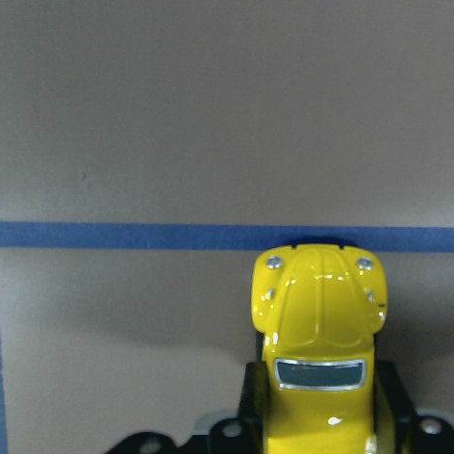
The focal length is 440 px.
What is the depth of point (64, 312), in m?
0.179
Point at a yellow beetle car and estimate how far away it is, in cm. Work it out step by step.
Position in the image: (319, 294)
Edges: (263, 349), (373, 349)
Span in pixels = 373 - 263 = 110 px
Actual span: about 3.6 cm
Distance = focal length * actual span / span in pixels = 440 * 3.6 / 110 = 14.4 cm
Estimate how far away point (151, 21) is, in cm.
16.7
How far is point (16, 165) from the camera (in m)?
0.172
